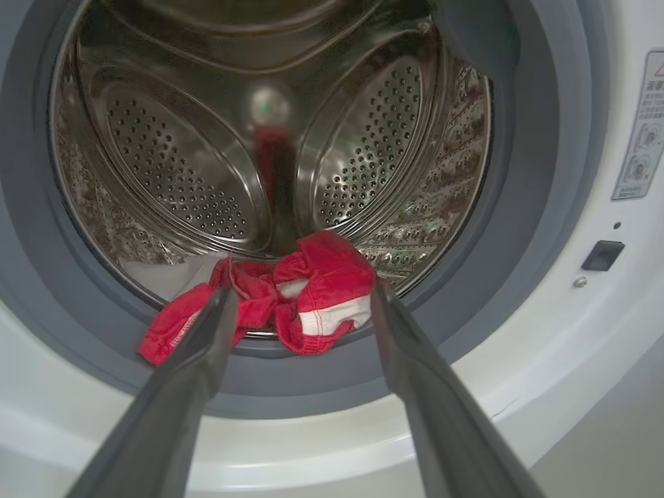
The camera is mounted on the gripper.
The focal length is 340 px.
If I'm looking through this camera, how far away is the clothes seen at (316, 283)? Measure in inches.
11.7 inches
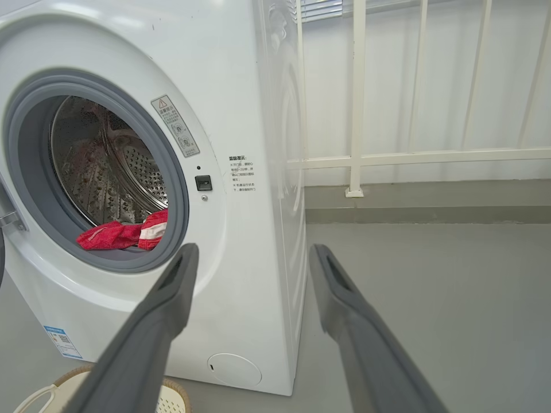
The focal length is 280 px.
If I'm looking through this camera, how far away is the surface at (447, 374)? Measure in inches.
22.2 inches
